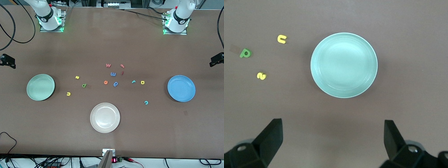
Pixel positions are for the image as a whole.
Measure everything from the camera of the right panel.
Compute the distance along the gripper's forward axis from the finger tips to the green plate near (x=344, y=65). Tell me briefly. Close to 37.3 cm.
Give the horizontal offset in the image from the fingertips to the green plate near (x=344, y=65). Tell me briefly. About 0.7 cm to the right, I think.
